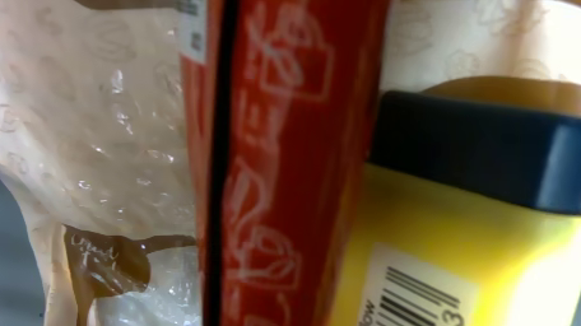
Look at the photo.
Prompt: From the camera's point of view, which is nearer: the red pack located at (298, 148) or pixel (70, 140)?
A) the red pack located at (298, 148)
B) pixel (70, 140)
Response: A

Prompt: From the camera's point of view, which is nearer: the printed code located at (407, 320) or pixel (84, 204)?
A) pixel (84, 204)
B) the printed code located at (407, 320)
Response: B

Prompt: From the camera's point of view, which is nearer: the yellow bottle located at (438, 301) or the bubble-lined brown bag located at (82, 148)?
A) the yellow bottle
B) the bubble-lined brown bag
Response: A

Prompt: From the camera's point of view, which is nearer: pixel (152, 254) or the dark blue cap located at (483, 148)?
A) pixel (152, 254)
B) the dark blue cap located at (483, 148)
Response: B

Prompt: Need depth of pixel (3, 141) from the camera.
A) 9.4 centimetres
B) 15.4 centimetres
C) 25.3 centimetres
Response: A

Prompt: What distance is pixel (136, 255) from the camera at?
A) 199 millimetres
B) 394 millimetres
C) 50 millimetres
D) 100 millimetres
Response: D

